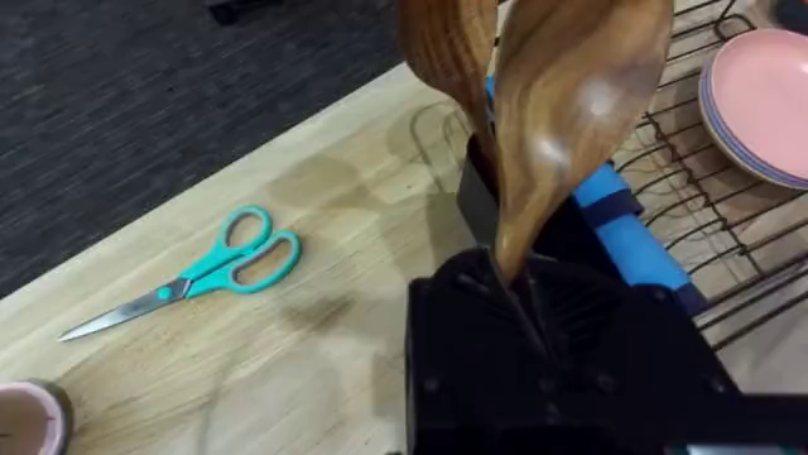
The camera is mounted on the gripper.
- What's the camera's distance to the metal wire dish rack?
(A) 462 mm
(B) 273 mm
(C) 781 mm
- A
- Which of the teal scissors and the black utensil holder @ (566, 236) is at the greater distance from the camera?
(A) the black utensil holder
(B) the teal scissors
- B
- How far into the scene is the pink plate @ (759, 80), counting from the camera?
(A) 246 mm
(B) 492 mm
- B
